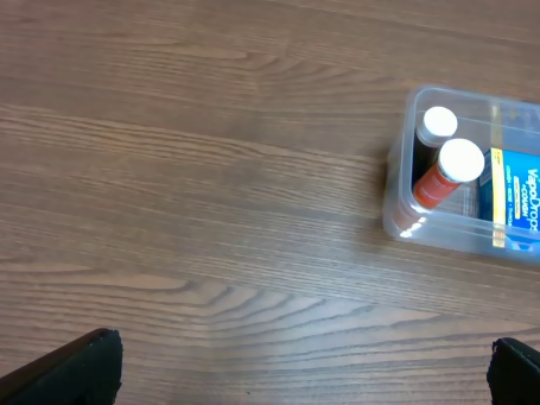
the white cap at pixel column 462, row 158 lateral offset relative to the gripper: Right by 12 cm.
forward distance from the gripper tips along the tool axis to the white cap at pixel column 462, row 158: 21 cm.
